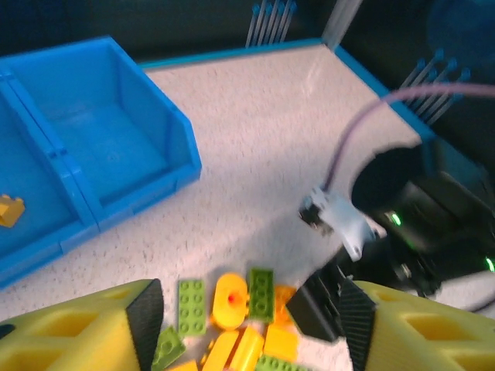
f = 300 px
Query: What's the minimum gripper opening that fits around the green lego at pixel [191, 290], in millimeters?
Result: about 32 mm
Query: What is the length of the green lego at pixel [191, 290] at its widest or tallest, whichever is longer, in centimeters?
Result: about 6.2 cm
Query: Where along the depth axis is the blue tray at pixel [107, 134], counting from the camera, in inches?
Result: about 18.8 in
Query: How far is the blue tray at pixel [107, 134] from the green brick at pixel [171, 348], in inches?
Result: about 13.0 in
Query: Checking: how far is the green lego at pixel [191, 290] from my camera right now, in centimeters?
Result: about 37.1 cm
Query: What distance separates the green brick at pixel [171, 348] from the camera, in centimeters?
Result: about 31.9 cm
